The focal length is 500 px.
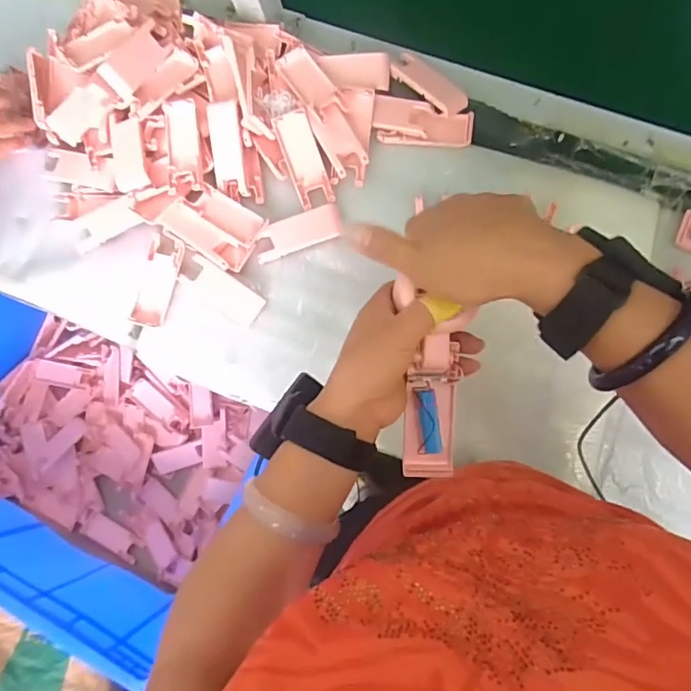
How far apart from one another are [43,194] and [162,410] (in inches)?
14.18

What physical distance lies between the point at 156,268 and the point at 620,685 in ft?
1.80

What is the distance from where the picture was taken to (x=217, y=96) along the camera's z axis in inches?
22.80

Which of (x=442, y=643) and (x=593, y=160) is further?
(x=593, y=160)

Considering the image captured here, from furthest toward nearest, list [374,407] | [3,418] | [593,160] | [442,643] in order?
[3,418] > [593,160] > [374,407] > [442,643]

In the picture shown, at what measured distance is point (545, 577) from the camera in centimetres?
24.4

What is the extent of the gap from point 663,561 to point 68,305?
60.7cm

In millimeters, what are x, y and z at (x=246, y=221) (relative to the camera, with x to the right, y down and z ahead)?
(-112, -139, 566)

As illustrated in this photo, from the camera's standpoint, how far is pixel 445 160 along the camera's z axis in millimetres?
565

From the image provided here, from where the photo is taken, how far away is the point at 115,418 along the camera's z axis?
33.03 inches

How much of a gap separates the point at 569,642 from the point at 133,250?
0.56m

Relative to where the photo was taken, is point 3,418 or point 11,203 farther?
point 3,418

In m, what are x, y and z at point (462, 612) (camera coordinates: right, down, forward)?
(0.055, 0.125, 0.236)

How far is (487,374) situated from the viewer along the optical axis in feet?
1.70

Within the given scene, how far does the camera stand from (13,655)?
108.2 cm

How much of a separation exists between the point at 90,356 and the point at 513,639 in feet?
2.67

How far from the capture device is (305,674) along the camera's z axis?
8.81 inches

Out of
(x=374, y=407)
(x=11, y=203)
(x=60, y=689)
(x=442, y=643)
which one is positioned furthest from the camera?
(x=60, y=689)

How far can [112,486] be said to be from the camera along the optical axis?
83.7 cm

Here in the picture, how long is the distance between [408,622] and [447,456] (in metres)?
0.17

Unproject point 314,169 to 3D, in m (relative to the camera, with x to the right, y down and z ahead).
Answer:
(-0.035, -0.201, 0.575)

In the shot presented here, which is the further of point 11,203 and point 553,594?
point 11,203

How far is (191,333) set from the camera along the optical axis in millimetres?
569
